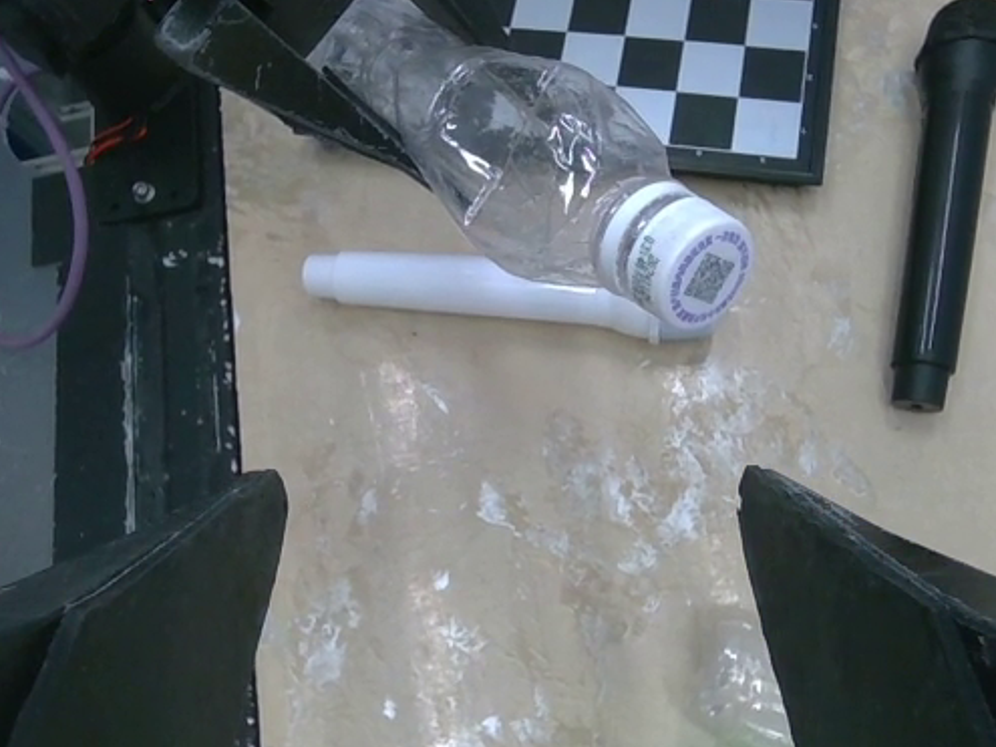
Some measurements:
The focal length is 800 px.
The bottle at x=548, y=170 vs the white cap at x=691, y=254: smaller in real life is the white cap.
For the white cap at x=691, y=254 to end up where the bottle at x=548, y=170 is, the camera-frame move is 3.1 centimeters left, 2.6 centimeters up and 2.6 centimeters forward.
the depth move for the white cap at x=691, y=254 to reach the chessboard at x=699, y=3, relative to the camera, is farther
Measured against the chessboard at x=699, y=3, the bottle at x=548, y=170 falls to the left in the image.
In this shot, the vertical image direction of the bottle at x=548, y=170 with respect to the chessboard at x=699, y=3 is down.
